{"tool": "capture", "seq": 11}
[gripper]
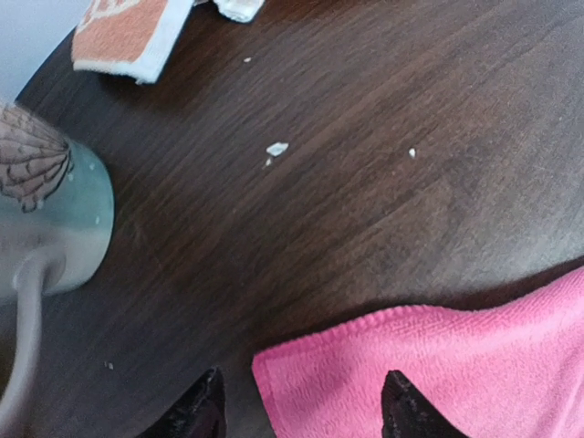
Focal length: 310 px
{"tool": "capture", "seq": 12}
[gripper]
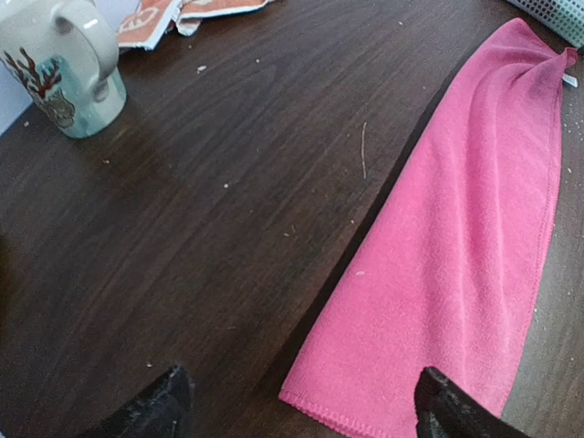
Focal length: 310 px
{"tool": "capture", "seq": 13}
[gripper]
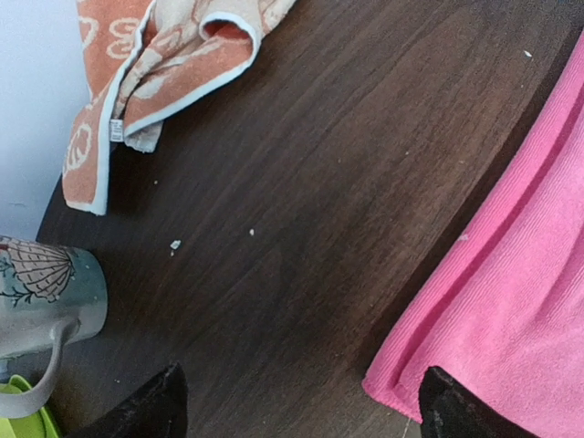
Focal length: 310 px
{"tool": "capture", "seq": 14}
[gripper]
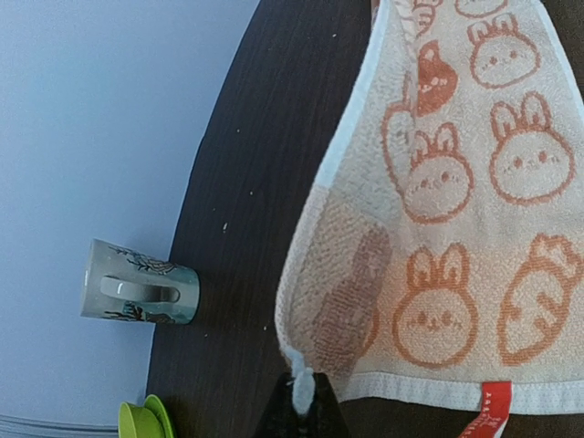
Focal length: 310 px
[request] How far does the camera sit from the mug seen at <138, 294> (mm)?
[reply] Looks like 255 millimeters.
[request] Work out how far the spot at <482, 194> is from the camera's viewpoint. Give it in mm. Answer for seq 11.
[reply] Looks like 114 millimeters.
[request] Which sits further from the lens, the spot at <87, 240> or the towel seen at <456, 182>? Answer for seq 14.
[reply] Probably the spot at <87, 240>.
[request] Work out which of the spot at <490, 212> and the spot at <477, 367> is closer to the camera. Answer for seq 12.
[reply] Pretty sure it's the spot at <477, 367>.
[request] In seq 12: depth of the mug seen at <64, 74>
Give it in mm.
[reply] It's 160 millimeters away.
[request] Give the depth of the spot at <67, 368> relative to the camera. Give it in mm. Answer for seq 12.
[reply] 152 millimeters or so.
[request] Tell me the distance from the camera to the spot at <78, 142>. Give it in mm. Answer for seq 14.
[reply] The camera is 367 millimeters from the spot at <78, 142>.
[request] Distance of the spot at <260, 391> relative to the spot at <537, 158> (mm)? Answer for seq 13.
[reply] 193 millimeters or so.
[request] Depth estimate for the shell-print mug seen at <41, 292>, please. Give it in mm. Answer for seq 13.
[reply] It's 142 millimeters away.
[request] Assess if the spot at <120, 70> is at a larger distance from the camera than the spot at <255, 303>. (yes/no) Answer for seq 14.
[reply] yes
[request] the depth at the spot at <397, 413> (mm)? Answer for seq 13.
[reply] 135 millimeters, roughly.
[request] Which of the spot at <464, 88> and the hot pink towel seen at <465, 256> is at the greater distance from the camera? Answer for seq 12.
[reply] The spot at <464, 88> is further.
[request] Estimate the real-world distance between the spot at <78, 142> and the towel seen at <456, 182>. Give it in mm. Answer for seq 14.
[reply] I get 483 millimeters.
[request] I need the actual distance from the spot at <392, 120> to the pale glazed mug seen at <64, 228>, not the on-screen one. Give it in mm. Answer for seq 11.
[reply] I'd say 135 millimeters.
